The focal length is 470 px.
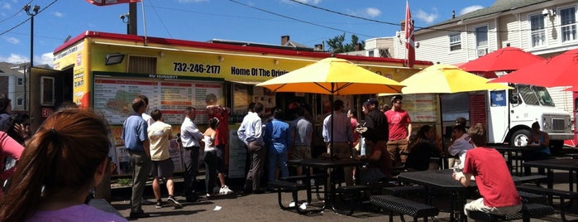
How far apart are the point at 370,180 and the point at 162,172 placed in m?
3.39

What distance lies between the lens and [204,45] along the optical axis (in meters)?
9.37

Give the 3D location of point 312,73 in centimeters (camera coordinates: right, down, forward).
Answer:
(36, -57, 717)

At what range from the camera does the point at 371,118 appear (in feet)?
25.7

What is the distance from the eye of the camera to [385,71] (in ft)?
39.9

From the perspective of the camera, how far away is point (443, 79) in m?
8.48

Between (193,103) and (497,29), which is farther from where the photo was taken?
(497,29)

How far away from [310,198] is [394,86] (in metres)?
2.30

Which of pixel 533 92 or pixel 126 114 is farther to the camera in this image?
pixel 533 92

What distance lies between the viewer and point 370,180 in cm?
777

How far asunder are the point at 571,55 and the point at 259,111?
17.2 ft

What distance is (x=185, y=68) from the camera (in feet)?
30.0

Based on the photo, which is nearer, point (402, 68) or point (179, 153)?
point (179, 153)

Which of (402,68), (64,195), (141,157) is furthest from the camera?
(402,68)

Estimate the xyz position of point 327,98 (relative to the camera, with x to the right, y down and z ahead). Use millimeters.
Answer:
(938, -316, 11641)

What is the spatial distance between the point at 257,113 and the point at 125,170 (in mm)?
2603

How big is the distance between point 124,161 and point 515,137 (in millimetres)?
13453

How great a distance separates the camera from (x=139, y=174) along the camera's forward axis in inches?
266

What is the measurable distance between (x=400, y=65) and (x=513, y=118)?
21.2 feet

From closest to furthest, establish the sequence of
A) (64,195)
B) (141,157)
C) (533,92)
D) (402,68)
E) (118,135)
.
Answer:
1. (64,195)
2. (141,157)
3. (118,135)
4. (402,68)
5. (533,92)

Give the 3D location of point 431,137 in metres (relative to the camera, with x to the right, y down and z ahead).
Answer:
(2.60, 0.48, 8.63)

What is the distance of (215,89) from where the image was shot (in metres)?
9.51

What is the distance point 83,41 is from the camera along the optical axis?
320 inches
